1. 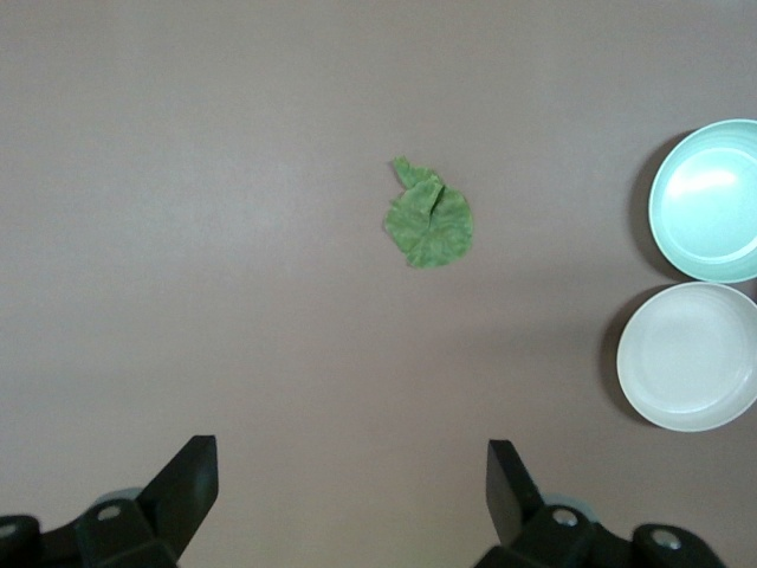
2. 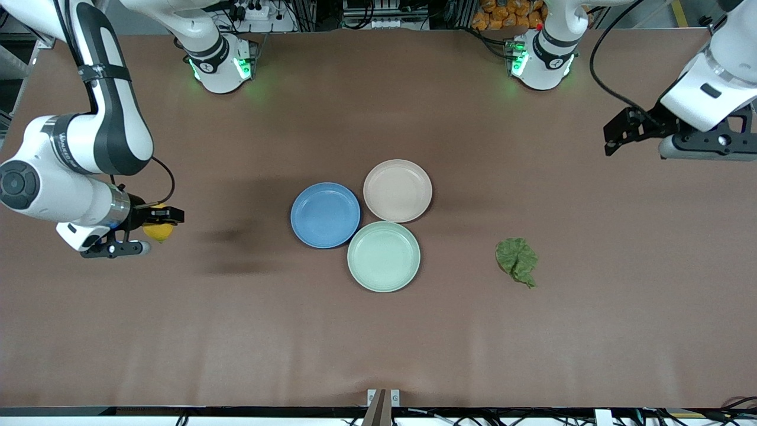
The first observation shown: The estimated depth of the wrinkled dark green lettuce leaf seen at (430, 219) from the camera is 58.6 cm.
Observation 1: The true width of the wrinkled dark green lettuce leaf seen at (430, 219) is 10.9 cm.
